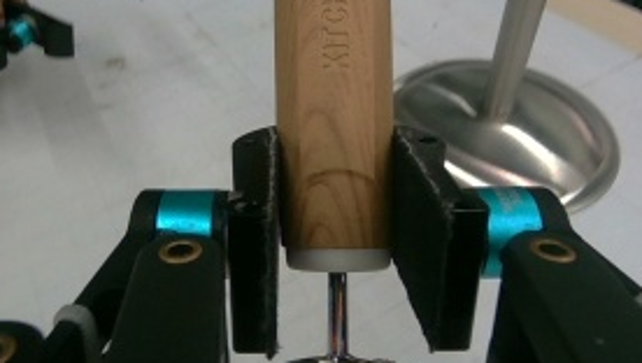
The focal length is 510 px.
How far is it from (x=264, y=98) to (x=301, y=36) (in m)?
0.282

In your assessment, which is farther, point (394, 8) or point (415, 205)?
point (394, 8)

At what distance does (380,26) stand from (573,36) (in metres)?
0.383

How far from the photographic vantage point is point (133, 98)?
0.366 meters

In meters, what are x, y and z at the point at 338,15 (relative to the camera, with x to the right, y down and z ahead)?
(0.003, -0.029, 0.087)

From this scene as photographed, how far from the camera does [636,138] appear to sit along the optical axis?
32.8cm

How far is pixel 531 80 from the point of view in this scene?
0.361m

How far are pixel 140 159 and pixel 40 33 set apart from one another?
0.098 meters

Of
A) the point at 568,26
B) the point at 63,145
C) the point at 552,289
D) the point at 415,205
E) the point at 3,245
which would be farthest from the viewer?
the point at 568,26

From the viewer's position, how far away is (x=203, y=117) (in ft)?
1.147

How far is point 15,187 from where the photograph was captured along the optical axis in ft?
1.007

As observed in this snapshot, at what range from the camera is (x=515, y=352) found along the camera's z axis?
0.068 meters

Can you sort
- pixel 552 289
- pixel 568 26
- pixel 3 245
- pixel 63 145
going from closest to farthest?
pixel 552 289 < pixel 3 245 < pixel 63 145 < pixel 568 26

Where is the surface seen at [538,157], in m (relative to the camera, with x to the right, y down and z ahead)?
(0.128, -0.015, 0.309)

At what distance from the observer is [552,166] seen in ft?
0.998

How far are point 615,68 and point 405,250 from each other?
367 millimetres

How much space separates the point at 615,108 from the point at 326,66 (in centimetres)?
32.9

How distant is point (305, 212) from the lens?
8.4 centimetres

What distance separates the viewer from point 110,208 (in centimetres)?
29.5

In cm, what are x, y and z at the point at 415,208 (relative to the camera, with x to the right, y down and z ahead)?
(1.4, 0.4, 8.0)

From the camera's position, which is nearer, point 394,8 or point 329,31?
point 329,31

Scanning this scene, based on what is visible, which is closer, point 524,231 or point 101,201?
point 524,231

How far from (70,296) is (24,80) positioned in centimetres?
22.1
